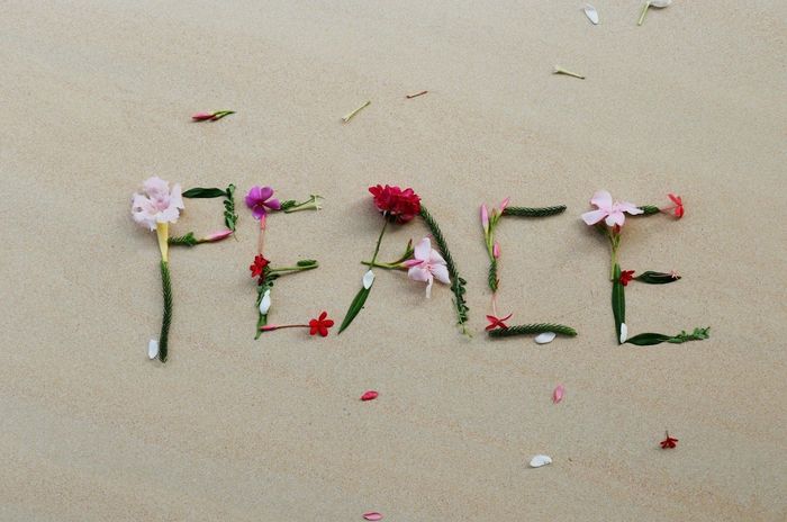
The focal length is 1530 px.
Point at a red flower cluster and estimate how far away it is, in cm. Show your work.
Pixel: (396, 203)
Opposite edges: (369, 190), (419, 212)
Size in the image = sqrt((419 - 369)^2 + (212 - 190)^2) = 55 px
Physical size ≈ 6.5 cm
Depth = focal length * physical size / size in the image = 1530 * 6.5 / 55 = 180.8 cm
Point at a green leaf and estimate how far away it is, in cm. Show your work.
Pixel: (533, 330)
Opposite edges: (488, 332), (575, 330)
Size in the image = sqrt((575 - 488)^2 + (332 - 330)^2) = 87 px
Physical size ≈ 10.0 cm
Depth = focal length * physical size / size in the image = 1530 * 10.0 / 87 = 175.9 cm
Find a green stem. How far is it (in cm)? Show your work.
Pixel: (166, 309)
Opposite edges: (163, 361), (166, 262)
Size in the image = sqrt((166 - 163)^2 + (361 - 262)^2) = 99 px
Physical size ≈ 11.6 cm
Depth = focal length * physical size / size in the image = 1530 * 11.6 / 99 = 179.3 cm
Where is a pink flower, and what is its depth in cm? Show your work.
Pixel: (608, 209)
Opposite edges: (582, 214), (642, 210)
Size in the image = sqrt((642 - 582)^2 + (214 - 210)^2) = 60 px
Physical size ≈ 7.1 cm
Depth = focal length * physical size / size in the image = 1530 * 7.1 / 60 = 181.1 cm
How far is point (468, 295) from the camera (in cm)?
179.8
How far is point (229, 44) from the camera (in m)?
1.971
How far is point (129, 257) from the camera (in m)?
1.825
